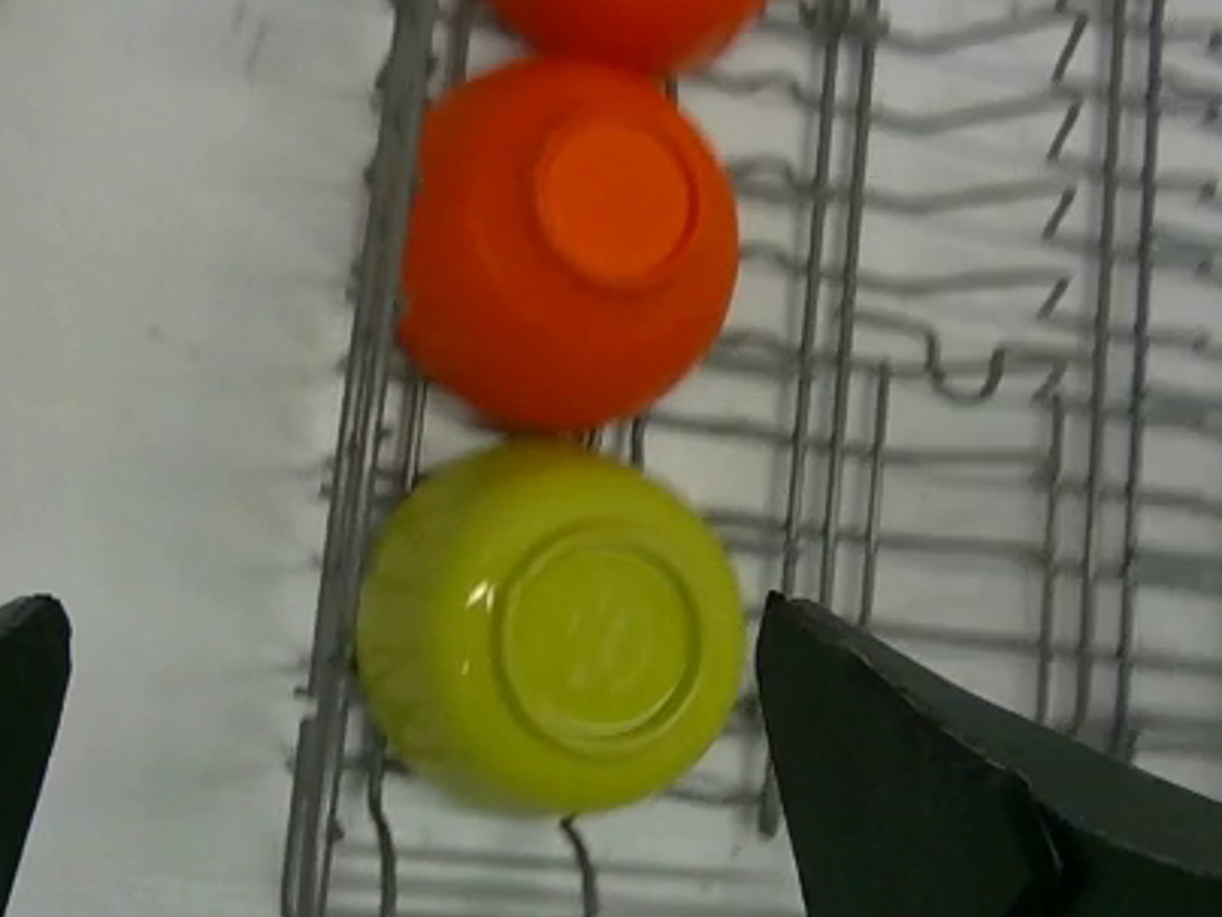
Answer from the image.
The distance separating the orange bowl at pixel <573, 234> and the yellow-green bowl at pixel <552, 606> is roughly 4 inches.
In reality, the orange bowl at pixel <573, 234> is 4 inches wide.
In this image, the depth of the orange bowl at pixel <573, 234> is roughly 12 inches.
